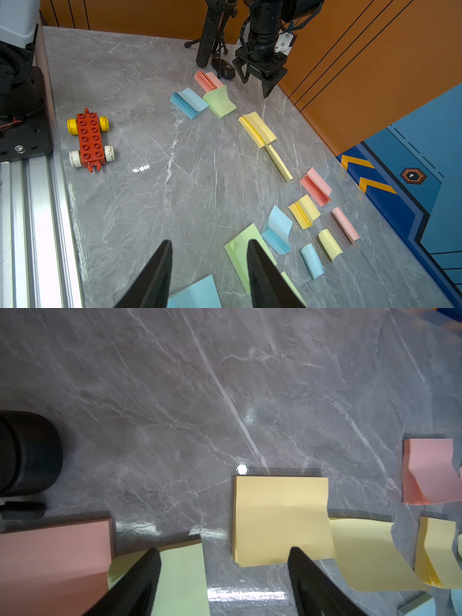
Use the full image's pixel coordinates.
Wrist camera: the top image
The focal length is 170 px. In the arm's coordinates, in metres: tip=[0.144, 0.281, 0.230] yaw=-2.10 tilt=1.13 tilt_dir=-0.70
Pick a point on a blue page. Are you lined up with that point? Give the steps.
Blue page: at (195, 294)
Going straight down, the gripper lands at: (163, 272)
Error right in the image ≈ 0.050 m
Error up in the image ≈ -0.024 m
Image right, in the arm's axes = (cos(yaw), sin(yaw)) = (cos(-2.10), sin(-2.10)) = (-0.505, -0.863)
Image up, in the arm's axes = (-sin(yaw), cos(yaw)) = (0.863, -0.505)
Move = error right * image right + error up * image up = 0.050 * (-0.505, -0.863) + (-0.024) * (0.863, -0.505) = (-0.046, -0.031) m
Target = tip + move = (0.144, 0.281) + (-0.046, -0.031) = (0.098, 0.250) m
Length of the move = sqrt((-0.046)^2 + (-0.031)^2) = 0.055 m
Lined up (within 0.02 m)? 0.055 >= 0.02, so no
